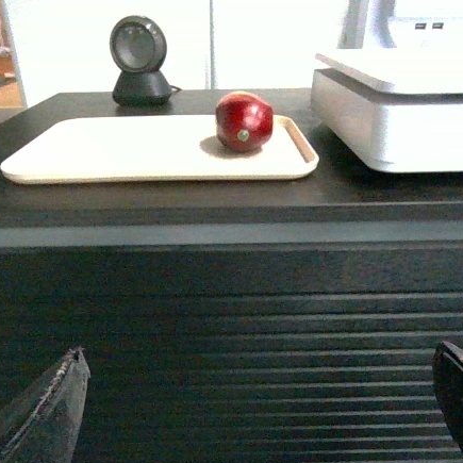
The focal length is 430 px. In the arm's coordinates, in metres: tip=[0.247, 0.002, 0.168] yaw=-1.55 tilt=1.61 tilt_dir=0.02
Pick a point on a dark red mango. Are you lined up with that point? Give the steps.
Dark red mango: at (243, 122)
Going straight down, the gripper lands: below the picture
Gap right in the picture ≈ 0.017 m
Gap up in the picture ≈ 0.364 m
Picture right, in the arm's axes = (cos(yaw), sin(yaw)) = (cos(-1.55), sin(-1.55)) = (0.021, -1.000)
Picture up, in the arm's axes = (-sin(yaw), cos(yaw)) = (1.000, 0.021)
Move = gap right * picture right + gap up * picture up = 0.017 * (0.021, -1.000) + 0.364 * (1.000, 0.021) = (0.364, -0.009) m
Goal = tip + move = (0.247, 0.002) + (0.364, -0.009) = (0.611, -0.007) m
Distance to move = sqrt(0.364^2 + (-0.009)^2) = 0.364 m
Lined up (within 0.02 m)? 0.364 >= 0.02, so no
